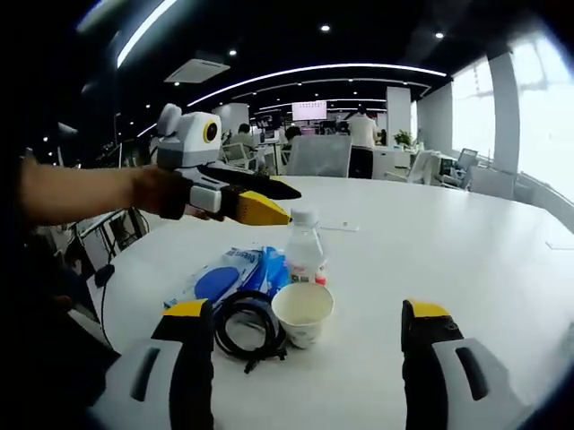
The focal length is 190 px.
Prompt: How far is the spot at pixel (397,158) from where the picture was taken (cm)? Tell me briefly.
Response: I'd say 268.6cm.

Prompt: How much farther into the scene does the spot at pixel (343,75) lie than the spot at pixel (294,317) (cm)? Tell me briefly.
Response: Around 360.2cm, I think.

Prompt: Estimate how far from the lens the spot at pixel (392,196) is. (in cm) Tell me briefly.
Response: The spot at pixel (392,196) sits about 76.0cm away.

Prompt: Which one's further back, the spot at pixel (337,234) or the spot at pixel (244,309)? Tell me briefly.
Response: The spot at pixel (337,234) is the farther one.

